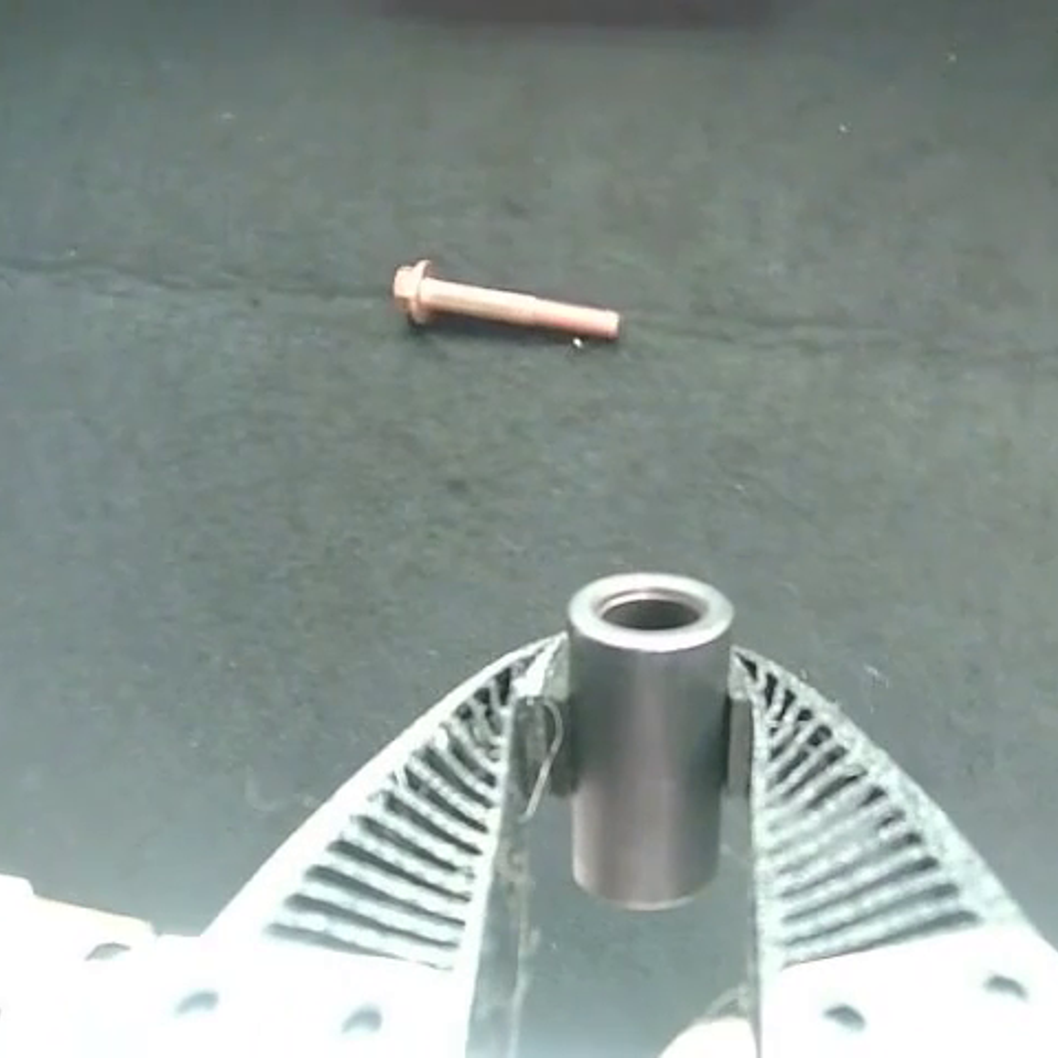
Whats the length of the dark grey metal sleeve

About 4.3 cm

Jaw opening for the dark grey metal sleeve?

About 2.0 cm

